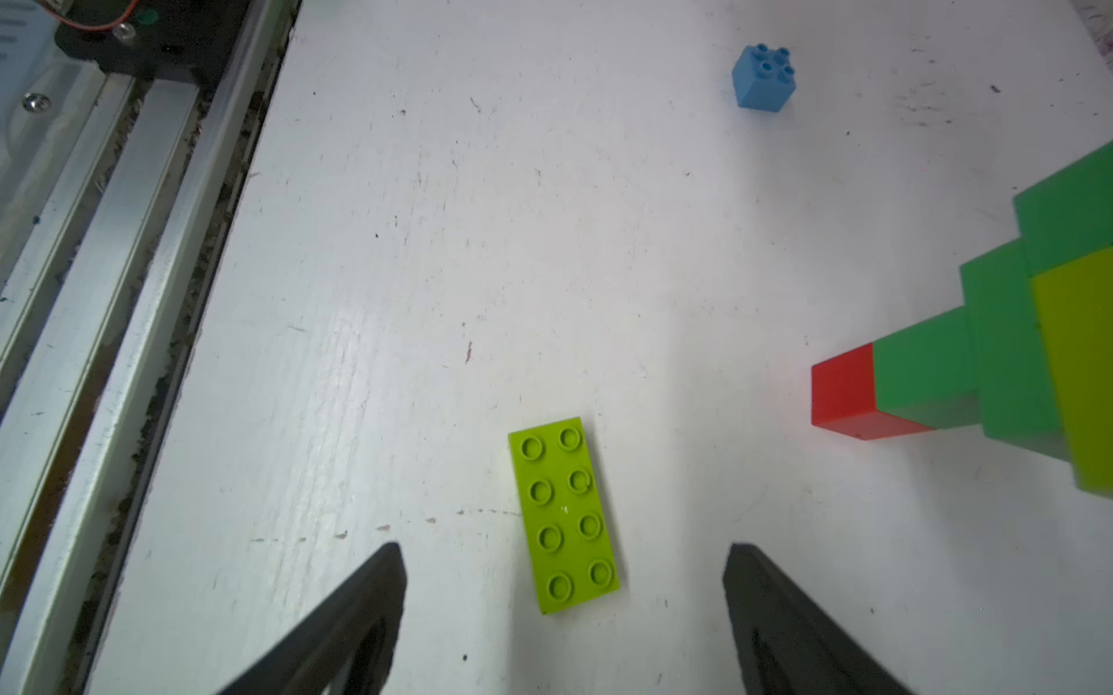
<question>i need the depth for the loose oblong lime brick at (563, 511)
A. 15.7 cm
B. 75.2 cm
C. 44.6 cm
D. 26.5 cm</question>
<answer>A</answer>
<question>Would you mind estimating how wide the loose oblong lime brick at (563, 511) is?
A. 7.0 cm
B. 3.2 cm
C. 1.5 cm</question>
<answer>B</answer>
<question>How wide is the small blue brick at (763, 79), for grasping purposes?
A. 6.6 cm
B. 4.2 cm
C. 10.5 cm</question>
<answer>B</answer>
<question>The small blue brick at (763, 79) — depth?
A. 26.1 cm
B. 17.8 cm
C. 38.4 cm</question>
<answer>A</answer>
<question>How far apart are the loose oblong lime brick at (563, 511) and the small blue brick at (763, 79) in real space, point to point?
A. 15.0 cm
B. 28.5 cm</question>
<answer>B</answer>
